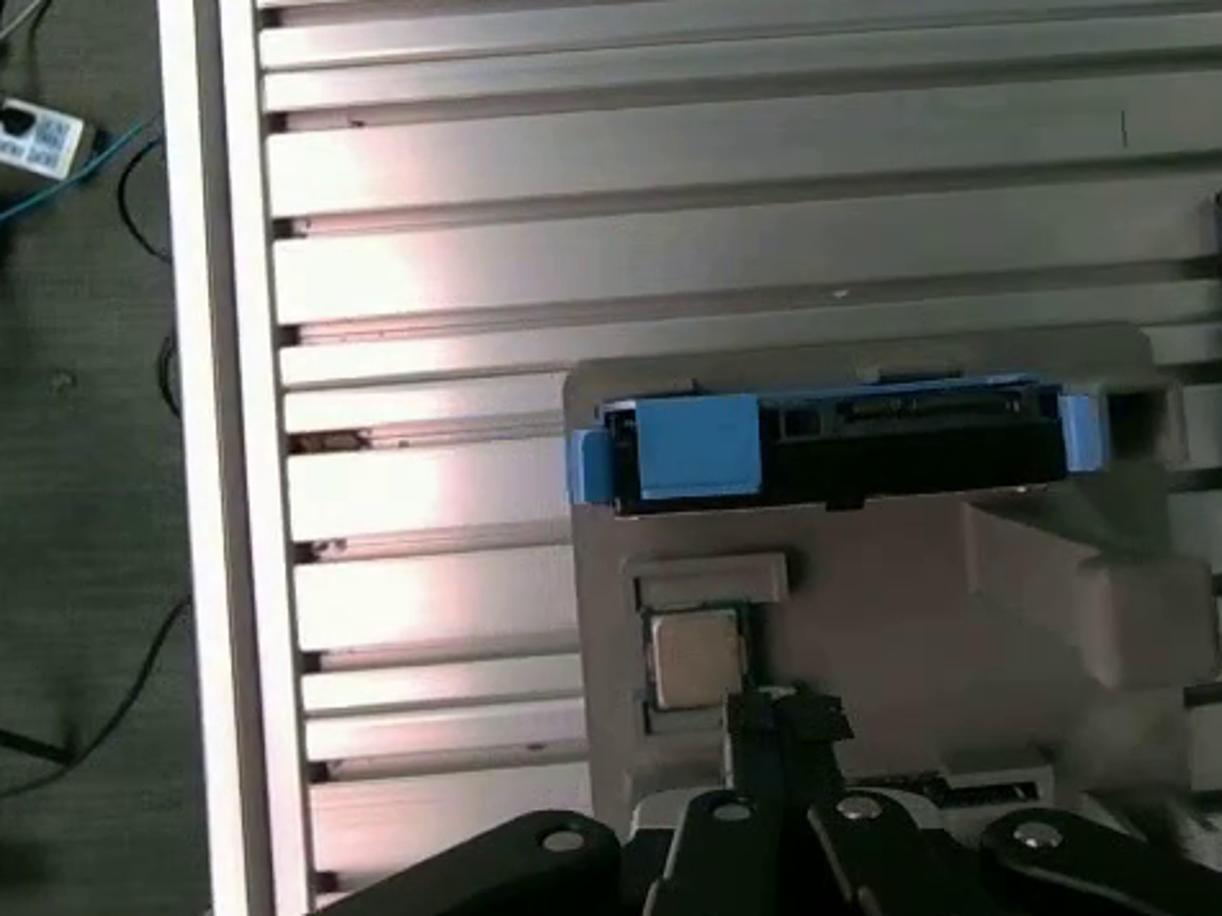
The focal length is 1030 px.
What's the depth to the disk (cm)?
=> 22.3 cm
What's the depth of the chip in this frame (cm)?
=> 35.4 cm
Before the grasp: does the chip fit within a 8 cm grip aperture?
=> yes
